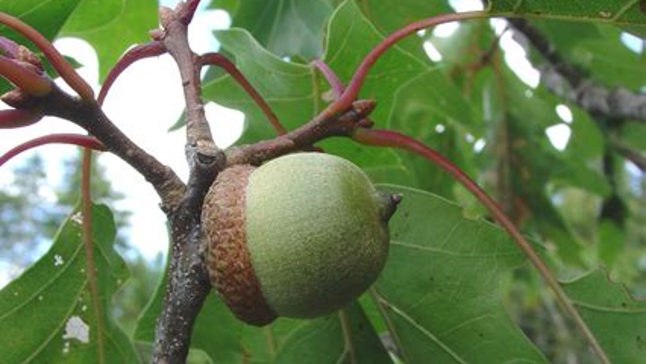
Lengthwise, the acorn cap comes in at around 21 mm.
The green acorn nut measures 22 mm across.
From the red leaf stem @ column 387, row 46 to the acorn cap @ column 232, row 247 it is 46 mm.
